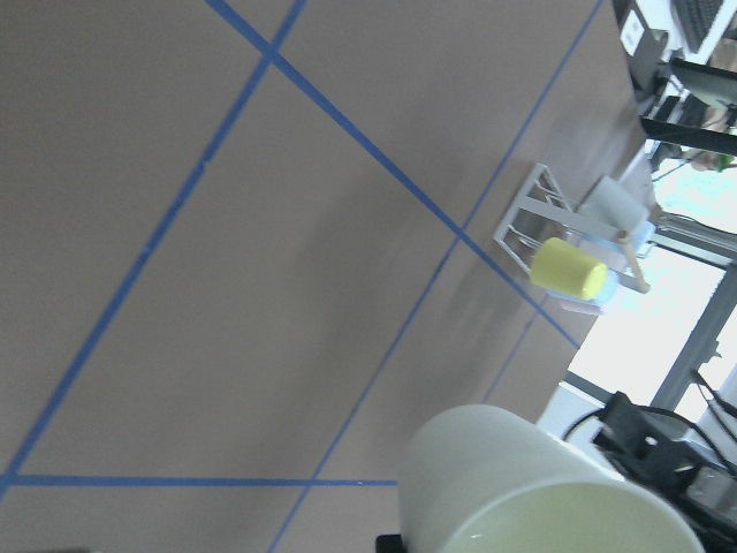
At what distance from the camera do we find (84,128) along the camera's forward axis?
35.6 centimetres

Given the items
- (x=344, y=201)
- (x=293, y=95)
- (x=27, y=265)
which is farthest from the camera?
(x=344, y=201)

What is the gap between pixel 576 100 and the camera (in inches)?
32.07

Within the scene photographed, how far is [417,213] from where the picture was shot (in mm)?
651

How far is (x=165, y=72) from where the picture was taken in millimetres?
378

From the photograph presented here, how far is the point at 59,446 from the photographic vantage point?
17.09 inches

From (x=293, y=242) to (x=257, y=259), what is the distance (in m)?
0.042

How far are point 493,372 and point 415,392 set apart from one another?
0.253 meters

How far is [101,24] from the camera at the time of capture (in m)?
0.339

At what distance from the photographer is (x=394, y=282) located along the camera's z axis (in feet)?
2.214

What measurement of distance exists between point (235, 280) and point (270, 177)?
3.91 inches

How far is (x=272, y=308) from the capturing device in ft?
1.777

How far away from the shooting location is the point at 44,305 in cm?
38.2

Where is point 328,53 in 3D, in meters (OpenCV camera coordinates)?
(-0.035, -0.198, 0.468)

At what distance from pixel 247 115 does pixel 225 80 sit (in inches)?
1.35

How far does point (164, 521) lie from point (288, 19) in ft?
1.634

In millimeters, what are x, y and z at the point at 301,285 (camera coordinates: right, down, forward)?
(-71, 6, 558)

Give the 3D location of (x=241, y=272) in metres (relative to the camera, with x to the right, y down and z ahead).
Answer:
(-0.118, -0.007, 0.496)

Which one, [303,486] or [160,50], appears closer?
[160,50]

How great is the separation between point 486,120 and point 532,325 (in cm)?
51.5

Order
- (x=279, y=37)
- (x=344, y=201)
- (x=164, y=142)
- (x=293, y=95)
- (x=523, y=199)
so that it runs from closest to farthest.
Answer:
1. (x=164, y=142)
2. (x=279, y=37)
3. (x=293, y=95)
4. (x=344, y=201)
5. (x=523, y=199)

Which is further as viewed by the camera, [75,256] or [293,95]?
[293,95]

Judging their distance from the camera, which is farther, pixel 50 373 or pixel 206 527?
pixel 206 527
